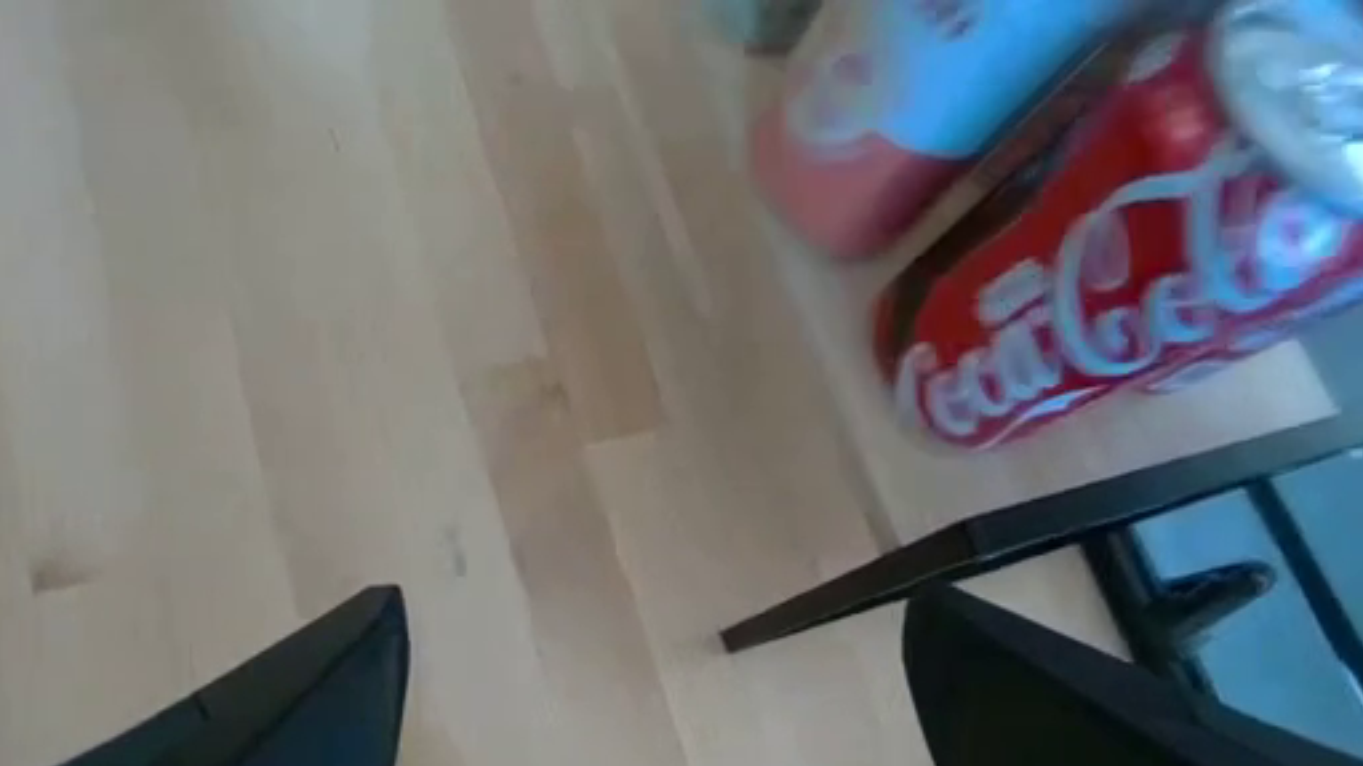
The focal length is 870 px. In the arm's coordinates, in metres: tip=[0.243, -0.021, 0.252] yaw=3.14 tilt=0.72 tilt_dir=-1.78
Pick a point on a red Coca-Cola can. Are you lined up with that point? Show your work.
Red Coca-Cola can: pixel (1209, 217)
Spot straight below the gripper: (484, 733)
Gap right in the picture ≈ 0.121 m
Gap up in the picture ≈ 0.087 m
Picture right, in the arm's axes = (cos(yaw), sin(yaw)) = (cos(3.14), sin(3.14)) = (-1.000, 0.002)
Picture up, in the arm's axes = (-sin(yaw), cos(yaw)) = (-0.002, -1.000)
Move = gap right × picture right + gap up × picture up = 0.121 × (-1.000, 0.002) + 0.087 × (-0.002, -1.000) = (-0.121, -0.087) m
Goal = tip + move = (0.243, -0.021) + (-0.121, -0.087) = (0.122, -0.108) m
Length of the move = √((-0.121)² + (-0.087)²) = 0.149 m
Lined up (within 0.02 m)? 0.149 ≥ 0.02, so no
